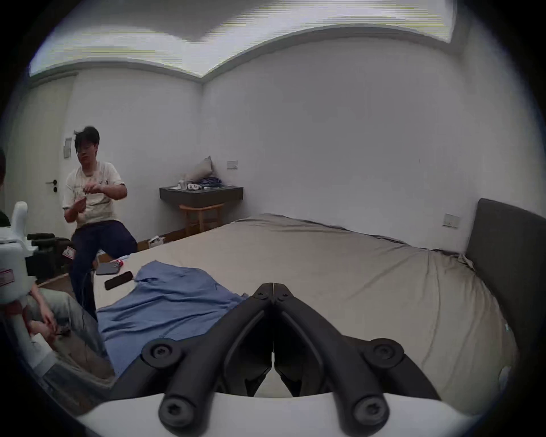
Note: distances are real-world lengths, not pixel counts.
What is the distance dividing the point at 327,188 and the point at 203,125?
1.91m

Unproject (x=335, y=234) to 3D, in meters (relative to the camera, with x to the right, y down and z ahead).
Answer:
(0.465, 0.118, 1.139)

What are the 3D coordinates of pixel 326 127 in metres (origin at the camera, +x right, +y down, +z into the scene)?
(0.439, -0.754, 1.157)

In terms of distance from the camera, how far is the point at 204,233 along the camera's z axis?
3.472 ft

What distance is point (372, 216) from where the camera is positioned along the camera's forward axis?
3.689 ft

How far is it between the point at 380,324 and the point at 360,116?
134.2cm

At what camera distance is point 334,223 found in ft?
4.30

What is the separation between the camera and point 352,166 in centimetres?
112.9

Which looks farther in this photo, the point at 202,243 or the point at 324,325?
the point at 202,243

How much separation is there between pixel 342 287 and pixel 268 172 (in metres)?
1.25

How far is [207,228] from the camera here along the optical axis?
5.318 feet

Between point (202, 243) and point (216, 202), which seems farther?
point (216, 202)

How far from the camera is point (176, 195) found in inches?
57.47

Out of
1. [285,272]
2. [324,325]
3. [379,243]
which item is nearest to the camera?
[324,325]

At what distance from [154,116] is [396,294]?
274.1cm

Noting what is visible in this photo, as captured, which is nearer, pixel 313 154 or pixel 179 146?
pixel 313 154

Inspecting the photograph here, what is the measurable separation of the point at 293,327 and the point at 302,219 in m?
1.42

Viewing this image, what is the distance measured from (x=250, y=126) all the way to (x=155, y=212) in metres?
1.60

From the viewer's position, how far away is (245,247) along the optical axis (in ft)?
2.94

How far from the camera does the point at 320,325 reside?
0.208ft

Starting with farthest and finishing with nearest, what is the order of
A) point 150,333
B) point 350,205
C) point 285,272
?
1. point 350,205
2. point 285,272
3. point 150,333

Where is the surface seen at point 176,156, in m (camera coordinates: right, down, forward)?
(-1.303, -0.844, 1.830)

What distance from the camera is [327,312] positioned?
45.4 cm
